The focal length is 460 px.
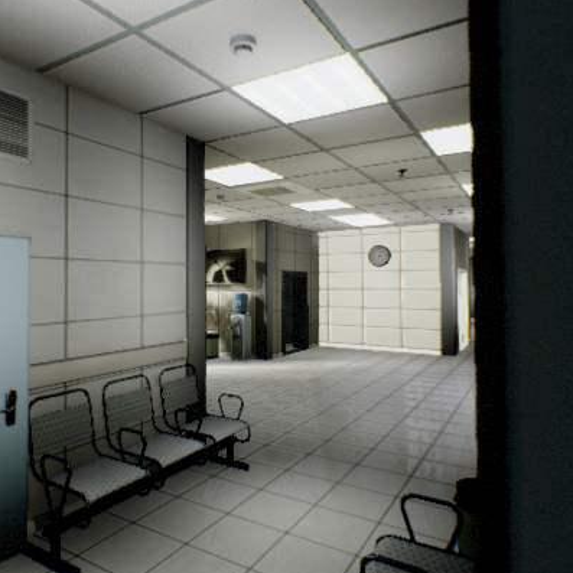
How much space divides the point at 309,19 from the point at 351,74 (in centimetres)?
82

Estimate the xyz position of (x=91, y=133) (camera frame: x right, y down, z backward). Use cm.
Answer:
(-160, -126, -356)

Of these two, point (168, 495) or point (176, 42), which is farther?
point (168, 495)

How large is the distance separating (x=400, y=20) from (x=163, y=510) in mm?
3753

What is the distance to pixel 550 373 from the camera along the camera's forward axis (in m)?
0.29

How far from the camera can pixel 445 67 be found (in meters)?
3.41

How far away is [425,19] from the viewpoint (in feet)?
9.09

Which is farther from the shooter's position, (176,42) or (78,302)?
(78,302)

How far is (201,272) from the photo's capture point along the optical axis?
4.84 meters

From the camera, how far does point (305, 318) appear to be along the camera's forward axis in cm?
1277

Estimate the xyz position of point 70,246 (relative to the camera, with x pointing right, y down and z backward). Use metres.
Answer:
(-1.69, -0.32, -3.38)

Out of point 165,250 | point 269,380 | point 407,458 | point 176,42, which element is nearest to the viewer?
point 176,42

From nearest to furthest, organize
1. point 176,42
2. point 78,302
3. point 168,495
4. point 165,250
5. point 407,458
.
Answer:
point 176,42 < point 78,302 < point 168,495 < point 165,250 < point 407,458

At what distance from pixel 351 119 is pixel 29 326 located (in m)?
3.29

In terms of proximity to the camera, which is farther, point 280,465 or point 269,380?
point 269,380

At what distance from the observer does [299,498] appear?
388 centimetres

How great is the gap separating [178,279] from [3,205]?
190 centimetres

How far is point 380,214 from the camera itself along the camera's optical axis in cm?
1039

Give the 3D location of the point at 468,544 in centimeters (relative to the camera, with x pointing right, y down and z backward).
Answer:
(93, 135, -263)

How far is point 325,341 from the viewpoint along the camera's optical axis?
1354 centimetres

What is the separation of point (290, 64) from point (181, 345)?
273cm

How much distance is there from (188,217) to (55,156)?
5.20 ft

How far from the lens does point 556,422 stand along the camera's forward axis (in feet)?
0.95
